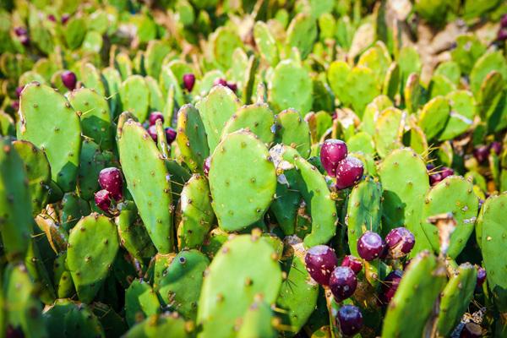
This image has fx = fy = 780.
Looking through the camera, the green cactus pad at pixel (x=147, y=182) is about 728 millimeters away.
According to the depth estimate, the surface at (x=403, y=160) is 813 millimeters from the camera.
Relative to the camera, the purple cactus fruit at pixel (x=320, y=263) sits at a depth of 655 millimeters.
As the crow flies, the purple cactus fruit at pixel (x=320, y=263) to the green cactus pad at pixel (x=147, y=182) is 185 millimeters.
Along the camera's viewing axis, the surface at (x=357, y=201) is 713 millimeters out.
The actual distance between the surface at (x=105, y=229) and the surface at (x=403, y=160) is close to 316 millimeters.
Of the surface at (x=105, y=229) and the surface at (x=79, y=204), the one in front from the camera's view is the surface at (x=105, y=229).
